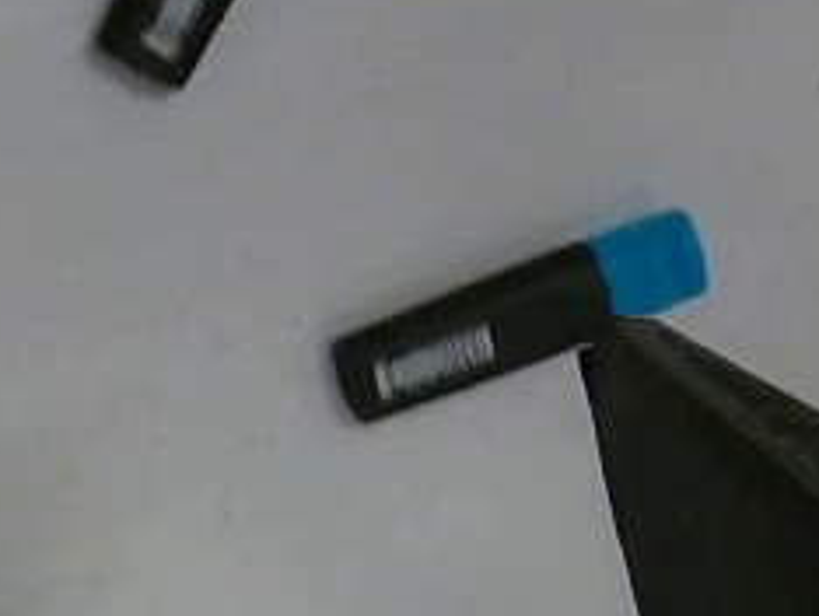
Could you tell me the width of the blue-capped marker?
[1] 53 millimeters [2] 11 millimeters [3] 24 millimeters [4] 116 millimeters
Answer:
[3] 24 millimeters
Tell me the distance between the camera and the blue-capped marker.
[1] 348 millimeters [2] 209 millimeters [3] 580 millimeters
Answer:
[1] 348 millimeters
